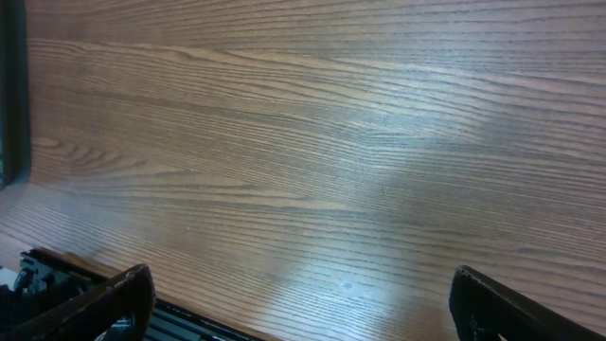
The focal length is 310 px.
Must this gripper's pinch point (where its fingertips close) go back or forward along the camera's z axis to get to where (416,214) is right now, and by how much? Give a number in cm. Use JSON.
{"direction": "forward", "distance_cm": 23.9}

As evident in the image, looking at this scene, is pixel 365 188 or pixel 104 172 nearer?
pixel 365 188

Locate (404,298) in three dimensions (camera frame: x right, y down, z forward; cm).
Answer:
(11.7, 14.6, 34.3)

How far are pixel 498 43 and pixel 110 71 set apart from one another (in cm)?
50.6

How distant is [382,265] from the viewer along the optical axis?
0.349 meters

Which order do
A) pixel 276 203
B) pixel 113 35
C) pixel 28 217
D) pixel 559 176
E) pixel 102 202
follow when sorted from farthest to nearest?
pixel 28 217, pixel 102 202, pixel 113 35, pixel 276 203, pixel 559 176

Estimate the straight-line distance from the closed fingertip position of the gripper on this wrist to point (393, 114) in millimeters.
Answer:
276

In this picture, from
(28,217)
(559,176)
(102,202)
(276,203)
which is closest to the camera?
(559,176)

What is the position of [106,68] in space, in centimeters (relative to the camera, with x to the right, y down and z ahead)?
(-29.2, -15.2, 45.9)

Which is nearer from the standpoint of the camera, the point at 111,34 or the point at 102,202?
the point at 111,34

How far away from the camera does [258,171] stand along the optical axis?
391 mm

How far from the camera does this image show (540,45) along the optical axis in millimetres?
287

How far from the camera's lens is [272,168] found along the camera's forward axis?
385mm

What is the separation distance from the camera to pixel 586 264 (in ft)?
0.943

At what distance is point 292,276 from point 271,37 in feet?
0.971

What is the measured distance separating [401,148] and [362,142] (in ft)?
0.139

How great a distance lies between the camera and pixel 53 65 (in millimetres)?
495

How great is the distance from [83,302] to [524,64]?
0.369 m

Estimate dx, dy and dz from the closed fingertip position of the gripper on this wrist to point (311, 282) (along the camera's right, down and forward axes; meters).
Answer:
(0.014, 0.105, 0.284)

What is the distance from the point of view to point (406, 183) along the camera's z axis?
1.098ft

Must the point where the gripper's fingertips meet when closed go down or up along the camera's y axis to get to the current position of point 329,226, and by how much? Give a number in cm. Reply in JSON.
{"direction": "down", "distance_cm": 3.4}

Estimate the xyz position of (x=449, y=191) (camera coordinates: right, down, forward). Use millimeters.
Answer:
(157, 24, 321)

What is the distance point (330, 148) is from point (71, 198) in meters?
0.449

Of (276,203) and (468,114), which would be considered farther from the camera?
(276,203)

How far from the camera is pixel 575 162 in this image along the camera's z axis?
0.285m

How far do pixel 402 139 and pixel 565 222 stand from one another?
17.0 centimetres

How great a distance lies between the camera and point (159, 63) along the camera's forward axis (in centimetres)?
42.7
